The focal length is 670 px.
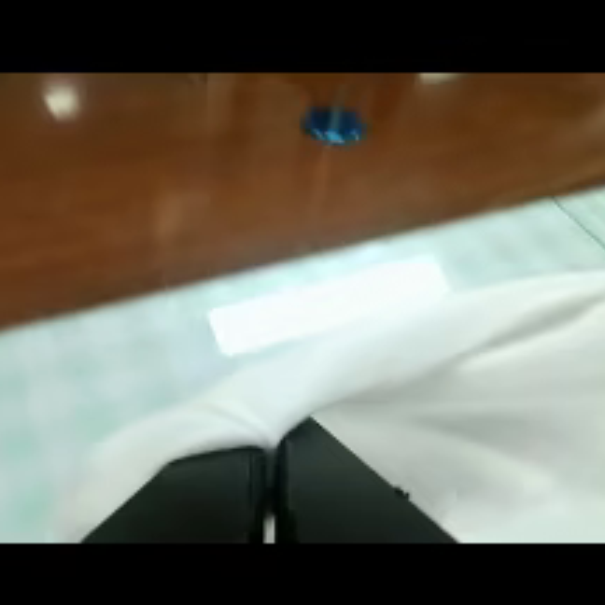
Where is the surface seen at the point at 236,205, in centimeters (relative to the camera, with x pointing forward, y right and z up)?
(93.0, -9.1, 13.3)

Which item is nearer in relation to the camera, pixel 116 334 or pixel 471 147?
pixel 116 334

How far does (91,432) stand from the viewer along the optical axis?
676mm

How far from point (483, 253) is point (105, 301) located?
1.686 feet

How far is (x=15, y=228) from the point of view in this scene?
32.72 inches

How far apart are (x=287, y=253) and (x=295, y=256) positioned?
0.012 meters

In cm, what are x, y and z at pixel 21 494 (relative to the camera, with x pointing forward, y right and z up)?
(61.9, -26.4, -18.1)

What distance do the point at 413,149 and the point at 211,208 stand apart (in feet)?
1.170

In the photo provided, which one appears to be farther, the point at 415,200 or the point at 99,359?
the point at 415,200

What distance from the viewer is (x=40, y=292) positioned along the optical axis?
30.50 inches

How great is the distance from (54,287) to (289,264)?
0.955 feet

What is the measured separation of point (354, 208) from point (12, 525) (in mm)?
600

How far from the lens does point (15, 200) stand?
862 millimetres

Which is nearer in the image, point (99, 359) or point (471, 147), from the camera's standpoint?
point (99, 359)

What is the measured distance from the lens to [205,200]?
0.926m

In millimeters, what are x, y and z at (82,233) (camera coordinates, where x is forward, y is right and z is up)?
(845, -278, 87)

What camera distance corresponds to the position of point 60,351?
732 mm

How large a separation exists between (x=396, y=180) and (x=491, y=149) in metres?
0.200

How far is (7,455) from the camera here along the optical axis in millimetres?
645

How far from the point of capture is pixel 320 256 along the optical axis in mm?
892

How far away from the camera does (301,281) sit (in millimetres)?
856
